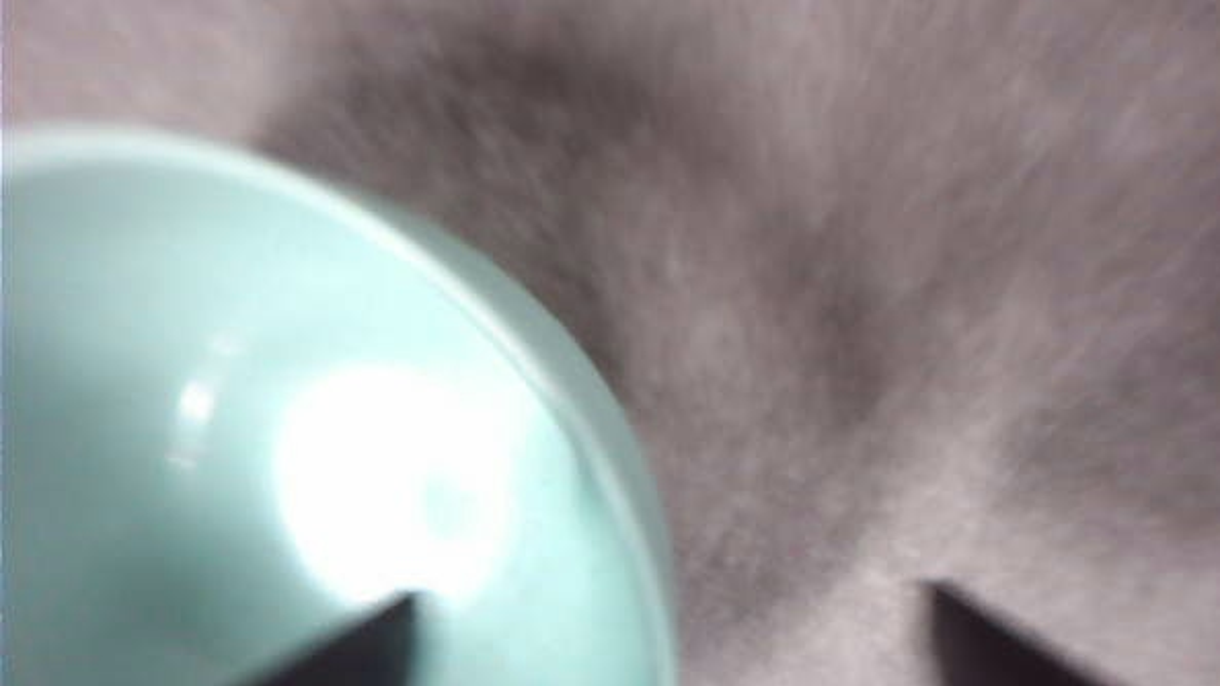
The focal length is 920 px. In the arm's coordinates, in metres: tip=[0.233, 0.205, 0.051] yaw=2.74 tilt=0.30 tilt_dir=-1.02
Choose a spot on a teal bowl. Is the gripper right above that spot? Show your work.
Teal bowl: pixel (290, 411)
Where the gripper would land: (681, 612)
Error right in the picture ≈ -0.073 m
Error up in the picture ≈ 0.018 m
Picture right, in the arm's axes = (cos(yaw), sin(yaw)) = (cos(2.74), sin(2.74)) = (-0.920, 0.391)
Picture up, in the arm's axes = (-sin(yaw), cos(yaw)) = (-0.391, -0.920)
Move = error right · picture right + error up · picture up = -0.073 · (-0.920, 0.391) + 0.018 · (-0.391, -0.920) = (0.060, -0.045) m
Target = tip + move = (0.233, 0.205) + (0.060, -0.045) = (0.293, 0.160) m
Distance to move = √(0.060² + (-0.045)²) = 0.075 m
Lined up (within 0.02 m)? 0.075 ≥ 0.02, so no
